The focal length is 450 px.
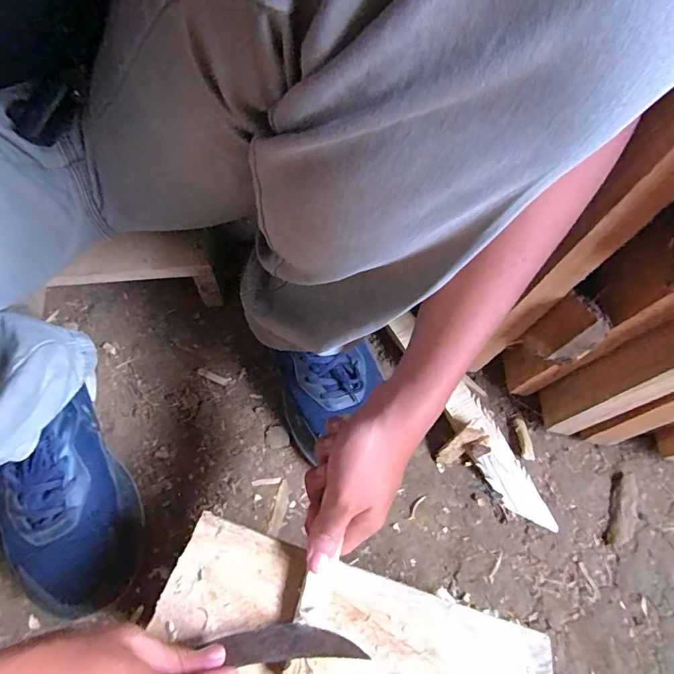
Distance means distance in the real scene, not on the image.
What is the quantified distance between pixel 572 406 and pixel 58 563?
51.4 centimetres

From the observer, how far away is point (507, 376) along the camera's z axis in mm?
525

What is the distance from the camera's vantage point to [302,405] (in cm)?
46.1

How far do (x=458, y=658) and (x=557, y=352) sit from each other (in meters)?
0.255

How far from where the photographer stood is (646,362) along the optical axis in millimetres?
403

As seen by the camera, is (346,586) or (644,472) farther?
(644,472)

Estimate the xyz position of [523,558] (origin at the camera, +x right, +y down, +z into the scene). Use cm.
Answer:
(19.0, 22.5, 45.7)

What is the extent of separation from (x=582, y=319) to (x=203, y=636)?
1.219 ft

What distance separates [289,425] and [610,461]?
36.3 centimetres

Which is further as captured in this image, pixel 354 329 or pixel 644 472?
pixel 644 472

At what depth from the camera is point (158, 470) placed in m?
0.475

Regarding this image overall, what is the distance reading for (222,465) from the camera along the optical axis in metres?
0.479

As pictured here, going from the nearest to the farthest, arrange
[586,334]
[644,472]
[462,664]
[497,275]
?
1. [497,275]
2. [462,664]
3. [586,334]
4. [644,472]

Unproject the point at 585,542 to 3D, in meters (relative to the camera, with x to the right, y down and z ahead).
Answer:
(0.259, 0.214, 0.470)

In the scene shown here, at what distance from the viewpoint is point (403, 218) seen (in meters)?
0.165

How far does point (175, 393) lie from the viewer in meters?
0.507

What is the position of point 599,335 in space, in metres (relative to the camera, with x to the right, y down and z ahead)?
(0.221, -0.001, 0.380)

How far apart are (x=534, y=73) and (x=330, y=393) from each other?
1.211 feet

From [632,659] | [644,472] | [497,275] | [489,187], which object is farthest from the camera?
[644,472]

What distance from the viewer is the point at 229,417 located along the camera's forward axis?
0.500 meters

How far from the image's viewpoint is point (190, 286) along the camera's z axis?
55.3cm

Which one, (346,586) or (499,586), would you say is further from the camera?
(499,586)

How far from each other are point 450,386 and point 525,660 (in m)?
0.206
